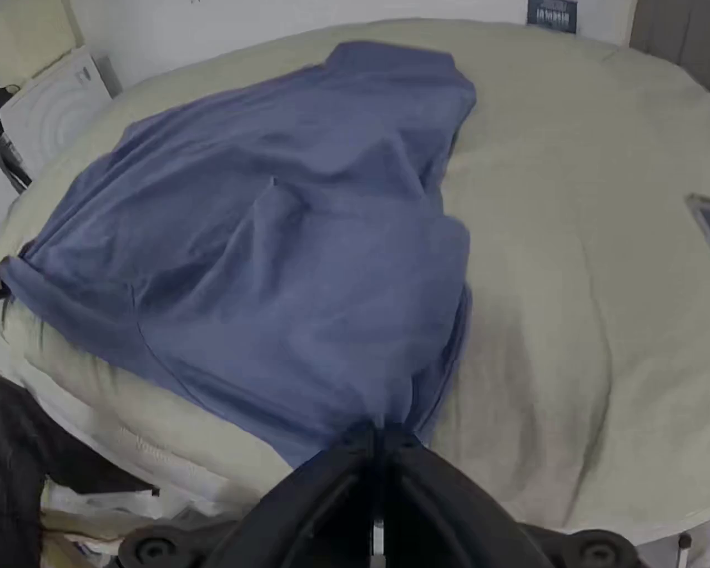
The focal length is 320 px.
Input: how far away is pixel <278, 307> from the camera in this shot
I need it in cm. Leave out the unit.
Output: 20.9
Input: Find the real distance, not the image one, between pixel <648, 297> and pixel <487, 226>. I need it in cm. Leave out the unit.
Output: 13.1
Input: how far away is pixel <191, 308> from pixel <278, 307>
I need it in cm. Leave out the unit.
Output: 7.8
Input: What's the range from the camera to pixel <191, 308> in cm? Leave out the unit.
Output: 22.6
Input: Pixel <523, 462> to pixel <211, 222>, how far in cm? Leave out the unit.
Output: 29.6
Input: Tell which is farther away: pixel <270, 387> or pixel <523, 462>.
Output: pixel <270, 387>
Input: How far off is pixel <211, 222> from whoever took this picture in cm? Leave out the unit.
Output: 26.6
